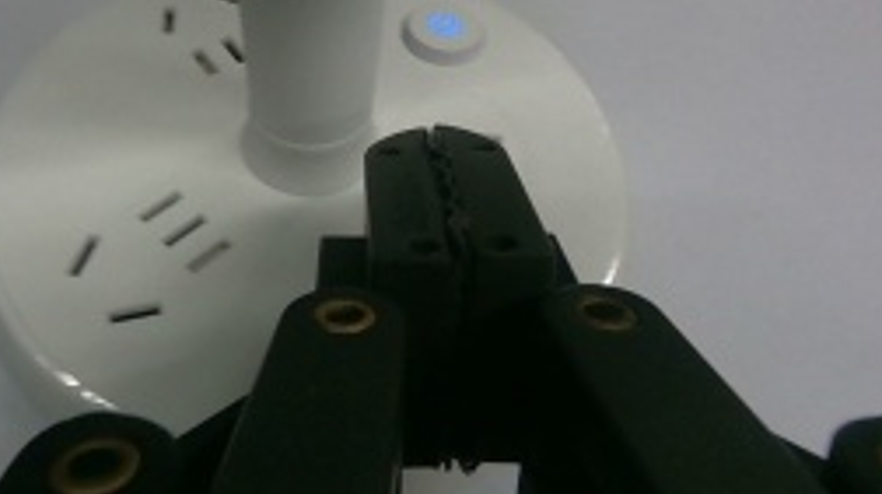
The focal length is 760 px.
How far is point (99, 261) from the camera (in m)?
0.120
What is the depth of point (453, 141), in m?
0.107
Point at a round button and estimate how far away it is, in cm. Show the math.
Position in the image: (442, 29)
Edge pixels: (404, 36), (484, 36)
Size in pixels = 484 − 404 = 80 px
Real size ≈ 1.7 cm
Distance from the camera = focal length × real size / size in pixels = 760 × 1.7 / 80 = 16.1 cm
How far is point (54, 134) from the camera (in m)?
0.135
